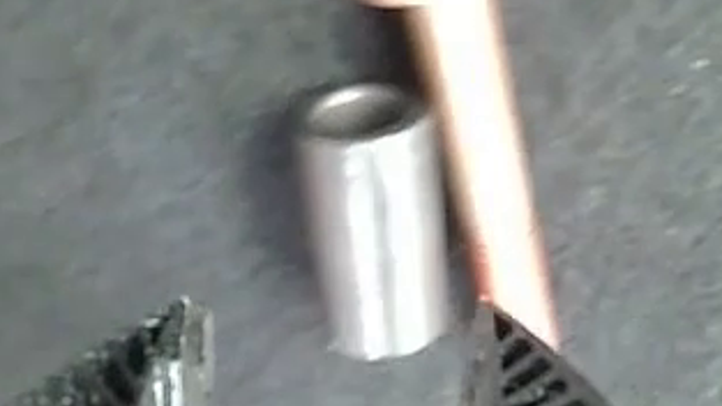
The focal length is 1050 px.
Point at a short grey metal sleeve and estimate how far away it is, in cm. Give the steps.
Pixel: (374, 227)
Edge pixels: (361, 83), (391, 356)
Size in pixels = √((391 - 361)² + (356 - 83)²) = 275 px
True size ≈ 4.4 cm
Distance = focal length × true size / size in pixels = 1050 × 4.4 / 275 = 16.8 cm
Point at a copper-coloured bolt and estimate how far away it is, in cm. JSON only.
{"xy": [453, 19], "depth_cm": 14.1}
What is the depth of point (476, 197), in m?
0.156
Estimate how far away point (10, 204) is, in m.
0.169
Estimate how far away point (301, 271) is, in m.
0.169
